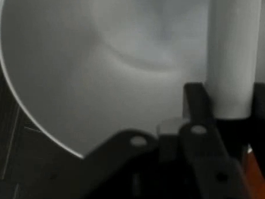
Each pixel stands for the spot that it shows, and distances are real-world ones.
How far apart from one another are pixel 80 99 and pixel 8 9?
8.7 centimetres

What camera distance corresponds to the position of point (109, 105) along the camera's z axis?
29.4 centimetres

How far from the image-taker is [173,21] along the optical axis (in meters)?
0.288

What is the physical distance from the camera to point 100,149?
0.119 metres

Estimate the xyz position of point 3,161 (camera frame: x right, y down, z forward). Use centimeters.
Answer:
(-43.2, 20.5, 146.6)

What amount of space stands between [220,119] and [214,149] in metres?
0.042

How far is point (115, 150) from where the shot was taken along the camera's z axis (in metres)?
0.117

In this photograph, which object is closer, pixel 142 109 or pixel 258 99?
pixel 258 99

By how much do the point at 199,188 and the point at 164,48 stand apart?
0.213 meters

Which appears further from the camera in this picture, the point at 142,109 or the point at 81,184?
the point at 142,109

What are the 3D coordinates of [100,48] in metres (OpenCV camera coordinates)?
(-0.022, -0.036, 0.299)

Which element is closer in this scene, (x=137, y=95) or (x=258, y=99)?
(x=258, y=99)

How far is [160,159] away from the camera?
0.123 metres

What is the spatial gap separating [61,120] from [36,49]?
0.158 feet

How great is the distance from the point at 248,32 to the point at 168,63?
158mm

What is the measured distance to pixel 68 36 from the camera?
0.279 m

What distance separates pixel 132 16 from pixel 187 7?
38 millimetres

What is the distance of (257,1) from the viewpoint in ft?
0.482

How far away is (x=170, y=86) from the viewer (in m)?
0.307

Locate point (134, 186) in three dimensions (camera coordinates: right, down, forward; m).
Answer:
(0.001, 0.024, 0.118)

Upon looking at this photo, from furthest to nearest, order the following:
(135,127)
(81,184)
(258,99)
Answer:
(135,127), (258,99), (81,184)

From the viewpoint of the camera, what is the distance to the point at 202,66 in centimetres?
30.5

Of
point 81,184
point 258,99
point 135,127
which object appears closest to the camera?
point 81,184
